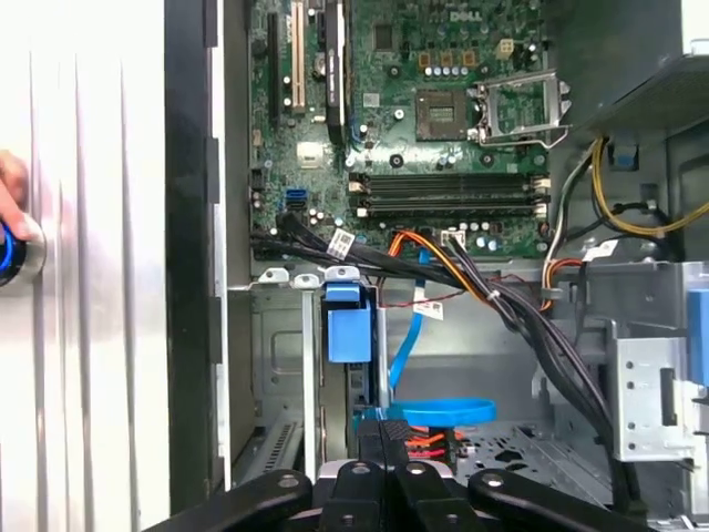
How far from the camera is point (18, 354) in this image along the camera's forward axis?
0.383 m

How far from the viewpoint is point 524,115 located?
36.4 centimetres

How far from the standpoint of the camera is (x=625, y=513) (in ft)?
0.753

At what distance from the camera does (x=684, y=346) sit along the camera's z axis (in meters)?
0.216

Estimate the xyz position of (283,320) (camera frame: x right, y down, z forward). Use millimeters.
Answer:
(-59, 43, 377)

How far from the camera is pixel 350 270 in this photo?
0.222 metres

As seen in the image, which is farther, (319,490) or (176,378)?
(176,378)

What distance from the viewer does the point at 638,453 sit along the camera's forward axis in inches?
8.50

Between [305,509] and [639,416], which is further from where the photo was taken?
[639,416]

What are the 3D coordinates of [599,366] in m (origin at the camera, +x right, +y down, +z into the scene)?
(0.206, 0.079, 0.363)

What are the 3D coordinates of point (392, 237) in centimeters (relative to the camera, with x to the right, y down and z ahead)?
(3.3, -2.6, 35.4)

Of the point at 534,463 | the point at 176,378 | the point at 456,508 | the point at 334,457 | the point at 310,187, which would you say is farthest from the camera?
the point at 310,187

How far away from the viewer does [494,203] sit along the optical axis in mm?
353

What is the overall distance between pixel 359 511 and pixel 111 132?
1.312ft

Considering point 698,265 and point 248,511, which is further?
point 698,265

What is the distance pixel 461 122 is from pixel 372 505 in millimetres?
332

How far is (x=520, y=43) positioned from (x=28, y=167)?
437mm

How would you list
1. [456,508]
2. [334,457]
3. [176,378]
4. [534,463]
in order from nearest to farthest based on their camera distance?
[456,508] → [176,378] → [334,457] → [534,463]

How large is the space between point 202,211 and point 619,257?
0.826 feet

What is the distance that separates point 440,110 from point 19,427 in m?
0.455

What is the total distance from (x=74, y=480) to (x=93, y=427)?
0.049 m

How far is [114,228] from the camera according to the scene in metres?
0.385

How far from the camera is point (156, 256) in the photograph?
1.260ft
